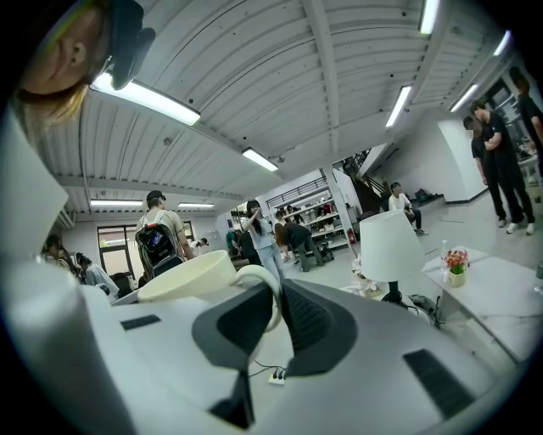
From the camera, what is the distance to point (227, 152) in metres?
2.539

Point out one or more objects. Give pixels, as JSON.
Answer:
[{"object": "cup", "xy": [189, 274]}]

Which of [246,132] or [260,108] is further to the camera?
[246,132]

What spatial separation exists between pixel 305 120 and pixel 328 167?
2.302 meters

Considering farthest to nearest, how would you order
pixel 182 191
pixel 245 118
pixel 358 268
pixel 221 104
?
1. pixel 182 191
2. pixel 245 118
3. pixel 221 104
4. pixel 358 268

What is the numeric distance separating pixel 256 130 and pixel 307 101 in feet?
3.503

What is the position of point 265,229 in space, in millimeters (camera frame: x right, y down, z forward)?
(-116, 199, 1885)

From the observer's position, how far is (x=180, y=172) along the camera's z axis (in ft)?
8.305

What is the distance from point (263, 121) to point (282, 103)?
484 millimetres

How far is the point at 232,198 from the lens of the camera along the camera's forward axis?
4.865 metres

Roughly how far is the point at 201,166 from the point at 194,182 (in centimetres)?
75.6

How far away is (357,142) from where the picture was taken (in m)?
3.390

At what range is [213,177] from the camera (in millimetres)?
3313

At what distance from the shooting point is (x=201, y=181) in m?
3.251

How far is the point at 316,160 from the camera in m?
4.137

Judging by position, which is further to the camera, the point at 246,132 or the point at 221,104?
the point at 246,132

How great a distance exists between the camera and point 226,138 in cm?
212.0

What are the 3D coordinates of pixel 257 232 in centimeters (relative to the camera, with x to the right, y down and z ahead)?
(-24.1, 23.6, 186.9)
